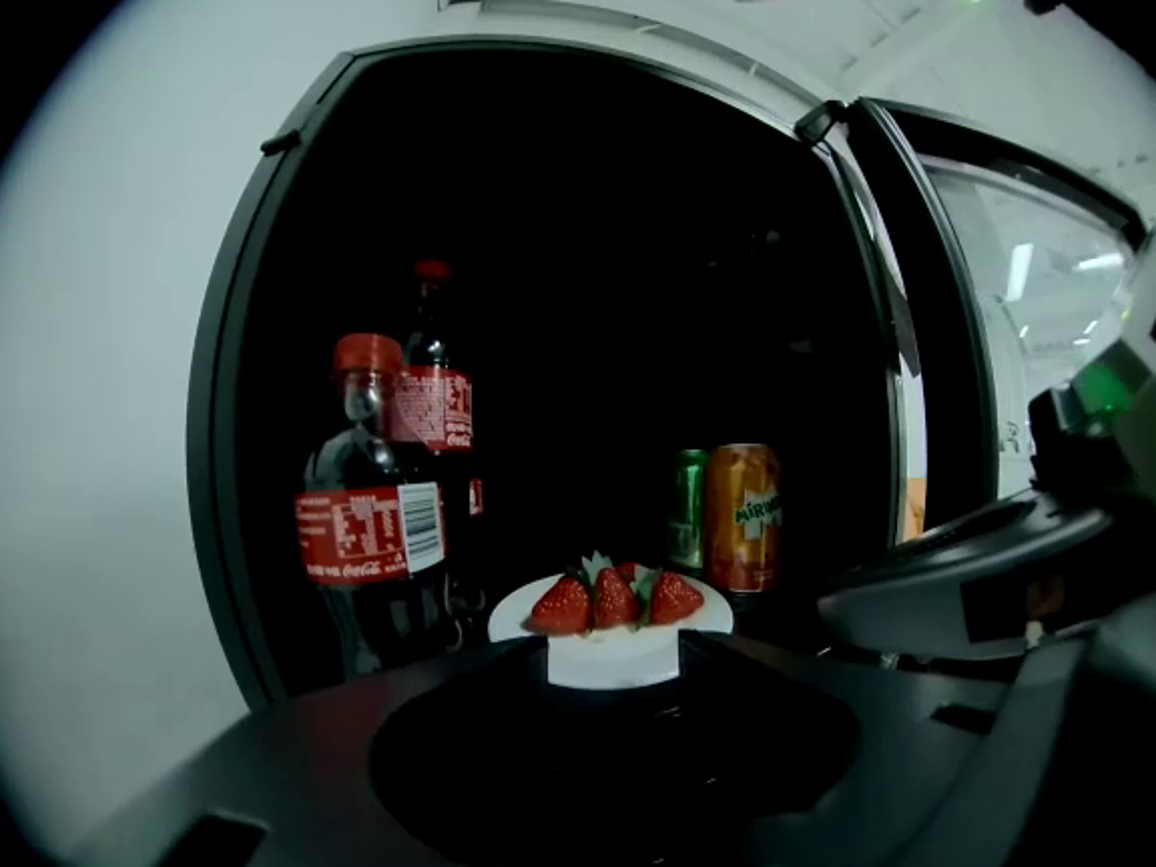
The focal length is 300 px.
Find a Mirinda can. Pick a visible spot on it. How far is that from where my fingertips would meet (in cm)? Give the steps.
Where the fingertips would meet: at (628, 618), depth ≈ 11.0 cm
Mirinda can: at (745, 512), depth ≈ 20.3 cm
Forward = object depth − fingertip depth = 20.3 − 11.0 = 9.3 cm
Right of the fingertips ≈ 8.9 cm
Down from the fingertips ≈ -3.0 cm
Straight-line distance = √(forward² + right² + down²) = √(9.3² + 8.9² + (-3.0)²) = 13.2 cm
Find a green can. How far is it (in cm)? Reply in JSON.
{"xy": [685, 508], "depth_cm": 26.1}
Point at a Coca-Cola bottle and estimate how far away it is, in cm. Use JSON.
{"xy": [372, 516], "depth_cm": 8.7}
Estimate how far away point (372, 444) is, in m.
0.094
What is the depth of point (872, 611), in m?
0.082
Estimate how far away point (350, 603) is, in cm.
8.6
